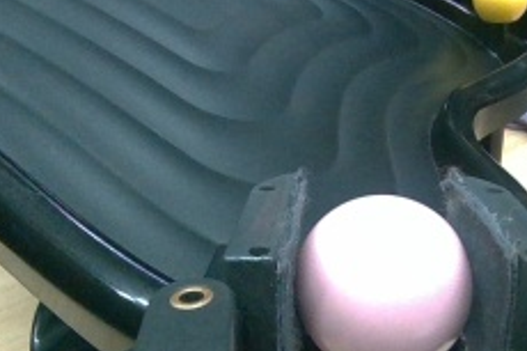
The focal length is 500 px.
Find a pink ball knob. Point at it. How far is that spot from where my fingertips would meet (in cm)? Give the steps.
Where the fingertips would meet: at (372, 235), depth ≈ 11.4 cm
Pink ball knob: at (386, 271), depth ≈ 8.6 cm
Ahead = object depth - fingertip depth = 8.6 - 11.4 = -2.8 cm
Right of the fingertips ≈ 0.0 cm
Down from the fingertips ≈ 0.4 cm
Total distance = √(ahead² + right² + down²) = √((-2.8)² + 0.0² + 0.4²) = 2.8 cm
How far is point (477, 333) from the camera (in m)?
0.090
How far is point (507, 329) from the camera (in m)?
0.079
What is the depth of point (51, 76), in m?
0.177
